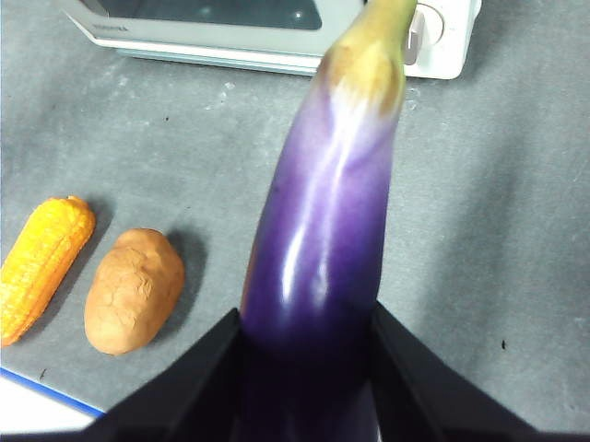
1. Compute the depth of the spot at (534, 58) in camera coordinates. Report lengths in m.
~0.337 m
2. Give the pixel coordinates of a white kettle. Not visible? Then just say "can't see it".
can't see it
3. Camera distance of the eggplant at pixel (324, 230)? Report lengths in m. Not visible? Then just say "can't see it".
~0.094 m
4. From where this photo was taken, how far away is the spot at (160, 71)? Report lengths in m.
~0.435 m
